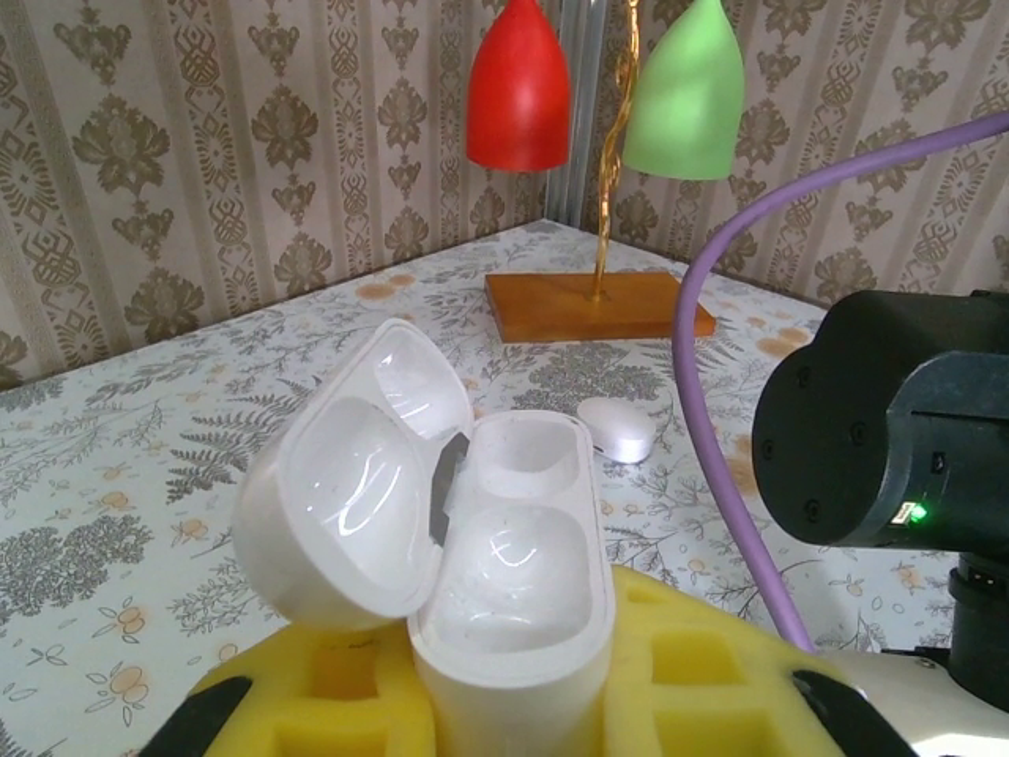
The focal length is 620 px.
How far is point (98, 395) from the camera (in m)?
0.464
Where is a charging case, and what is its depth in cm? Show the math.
Position in the image: (387, 508)
Edge pixels: (303, 407), (606, 671)
Span in pixels = sqrt((606 - 303)**2 + (671 - 407)**2) = 402 px
Actual span ~ 4.0 cm
Depth = focal length * actual span / span in pixels = 620 * 4.0 / 402 = 6.2 cm
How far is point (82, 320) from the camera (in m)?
0.498
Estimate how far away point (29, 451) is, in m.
0.406
